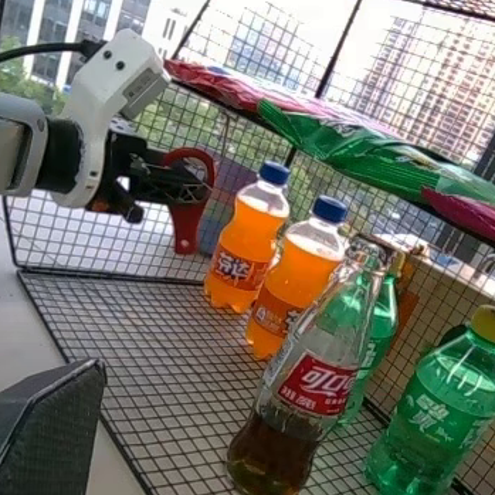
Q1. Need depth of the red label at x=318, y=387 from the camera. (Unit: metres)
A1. 0.337 m

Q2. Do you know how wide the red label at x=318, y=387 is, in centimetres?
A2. 3.8 cm

